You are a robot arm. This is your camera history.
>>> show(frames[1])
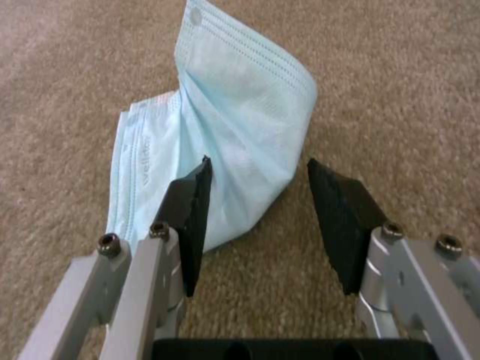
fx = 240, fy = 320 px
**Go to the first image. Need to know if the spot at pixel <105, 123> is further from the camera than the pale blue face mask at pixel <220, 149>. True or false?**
True.

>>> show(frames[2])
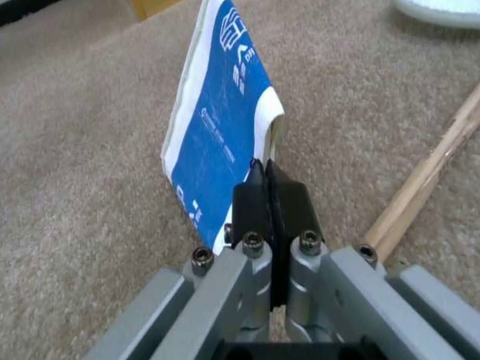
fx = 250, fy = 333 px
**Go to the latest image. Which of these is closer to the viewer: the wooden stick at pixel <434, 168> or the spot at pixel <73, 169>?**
wooden stick at pixel <434, 168>

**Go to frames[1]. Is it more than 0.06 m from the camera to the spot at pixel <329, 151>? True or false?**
True.

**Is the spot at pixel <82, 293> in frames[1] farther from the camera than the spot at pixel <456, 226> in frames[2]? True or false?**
False.

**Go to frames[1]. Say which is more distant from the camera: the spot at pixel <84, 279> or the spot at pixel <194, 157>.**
spot at pixel <194, 157>

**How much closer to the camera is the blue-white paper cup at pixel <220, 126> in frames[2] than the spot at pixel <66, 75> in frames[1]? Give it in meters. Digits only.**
0.054

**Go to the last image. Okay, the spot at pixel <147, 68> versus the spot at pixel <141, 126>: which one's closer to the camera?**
spot at pixel <141, 126>

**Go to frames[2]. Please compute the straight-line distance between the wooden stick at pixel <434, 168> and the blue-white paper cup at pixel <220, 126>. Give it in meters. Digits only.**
0.141

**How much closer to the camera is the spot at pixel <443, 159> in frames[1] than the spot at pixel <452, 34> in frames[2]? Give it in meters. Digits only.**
0.119

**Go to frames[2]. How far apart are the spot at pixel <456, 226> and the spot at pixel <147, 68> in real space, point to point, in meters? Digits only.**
0.382

